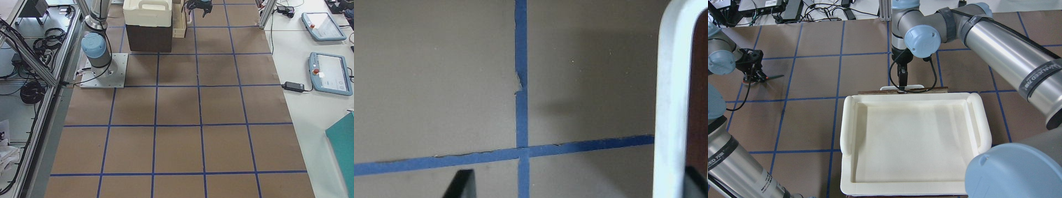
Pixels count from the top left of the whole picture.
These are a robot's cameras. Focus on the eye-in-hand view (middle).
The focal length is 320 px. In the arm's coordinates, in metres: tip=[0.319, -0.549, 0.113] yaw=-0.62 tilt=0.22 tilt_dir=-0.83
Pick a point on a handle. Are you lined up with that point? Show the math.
Handle: at (672, 98)
Going straight down, the gripper lands at: (532, 107)
Error right in the image ≈ 0.045 m
Error up in the image ≈ 0.039 m
Image right, in the arm's axes = (cos(yaw), sin(yaw)) = (cos(-0.62), sin(-0.62)) = (0.814, -0.581)
Image up, in the arm's axes = (-sin(yaw), cos(yaw)) = (0.581, 0.814)
Move = error right × image right + error up × image up = 0.045 × (0.814, -0.581) + 0.039 × (0.581, 0.814) = (0.059, 0.006) m
New position = tip + move = (0.319, -0.549) + (0.059, 0.006) = (0.378, -0.543) m
Distance to move = √(0.059² + 0.006²) = 0.059 m
Lined up (within 0.02 m)? 0.059 ≥ 0.02, so no
